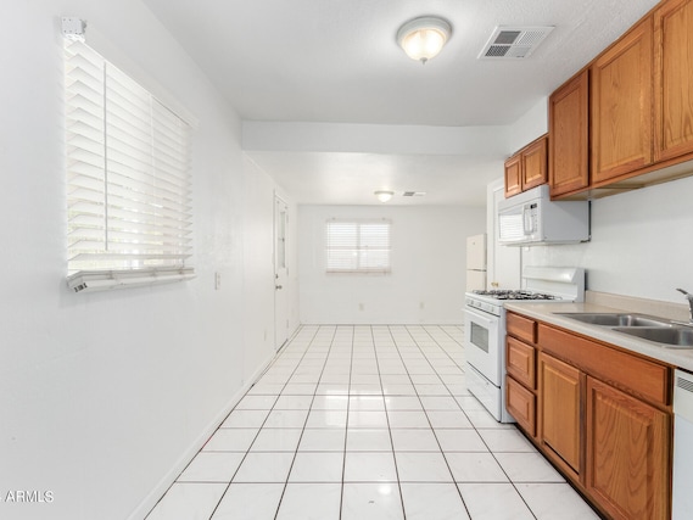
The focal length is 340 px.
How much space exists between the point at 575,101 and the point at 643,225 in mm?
930

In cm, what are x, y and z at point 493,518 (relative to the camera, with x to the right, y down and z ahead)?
(71, 124, 162)

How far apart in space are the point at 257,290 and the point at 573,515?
118 inches

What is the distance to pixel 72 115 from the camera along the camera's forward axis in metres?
1.26

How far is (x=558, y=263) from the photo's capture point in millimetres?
2842

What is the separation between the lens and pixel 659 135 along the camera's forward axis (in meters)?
1.59

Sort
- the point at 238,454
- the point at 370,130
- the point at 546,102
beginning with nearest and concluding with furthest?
the point at 238,454 < the point at 546,102 < the point at 370,130

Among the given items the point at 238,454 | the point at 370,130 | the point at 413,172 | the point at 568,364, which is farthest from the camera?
the point at 413,172

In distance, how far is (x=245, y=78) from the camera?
243 cm

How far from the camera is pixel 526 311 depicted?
221 centimetres

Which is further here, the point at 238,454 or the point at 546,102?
the point at 546,102

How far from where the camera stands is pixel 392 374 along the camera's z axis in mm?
3660

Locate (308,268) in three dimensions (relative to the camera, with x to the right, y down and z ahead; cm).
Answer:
(-70, 16, 644)

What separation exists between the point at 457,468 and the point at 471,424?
61 centimetres

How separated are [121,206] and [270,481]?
5.32ft

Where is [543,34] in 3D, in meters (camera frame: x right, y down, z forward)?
(1.10, -1.26, 1.86)

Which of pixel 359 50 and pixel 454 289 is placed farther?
pixel 454 289

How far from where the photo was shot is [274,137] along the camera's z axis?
10.4ft

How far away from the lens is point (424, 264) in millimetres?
6467

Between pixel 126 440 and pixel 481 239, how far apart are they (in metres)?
4.39

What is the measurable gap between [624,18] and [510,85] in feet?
2.49

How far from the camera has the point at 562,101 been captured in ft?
7.86

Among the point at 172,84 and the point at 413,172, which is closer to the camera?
the point at 172,84
